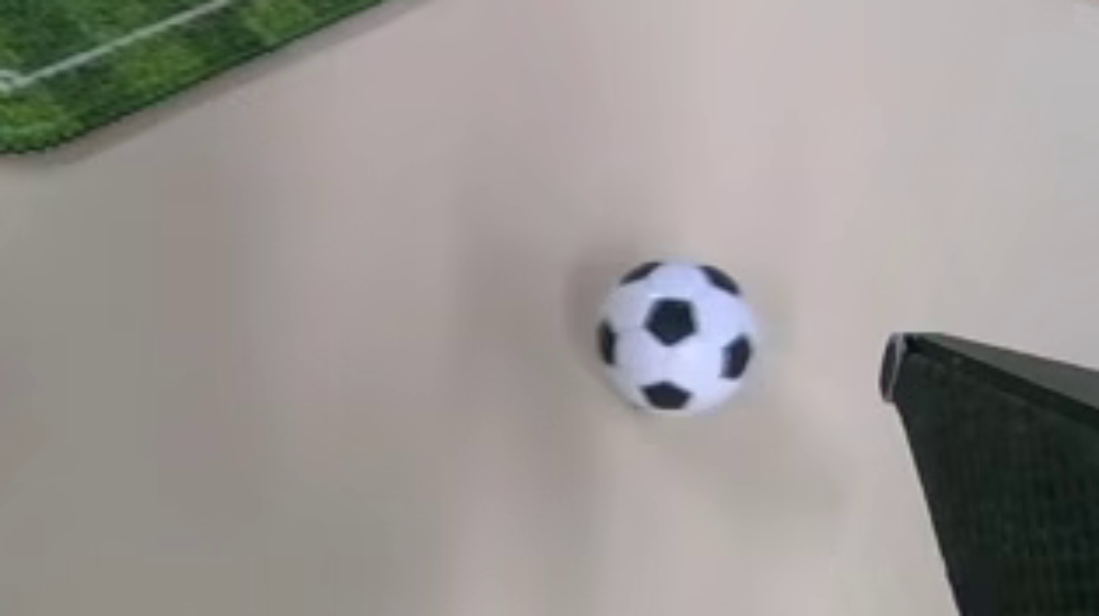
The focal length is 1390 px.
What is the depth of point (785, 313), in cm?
21.5
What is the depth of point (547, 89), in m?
0.24
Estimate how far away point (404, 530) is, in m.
0.18
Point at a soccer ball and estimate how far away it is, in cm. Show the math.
Position in the image: (673, 320)
Endpoints: (600, 337), (754, 337)
Apparent size = 754 - 600 = 154 px
Physical size ≈ 2.1 cm
Distance from the camera = focal length × physical size / apparent size = 1390 × 2.1 / 154 = 19.0 cm
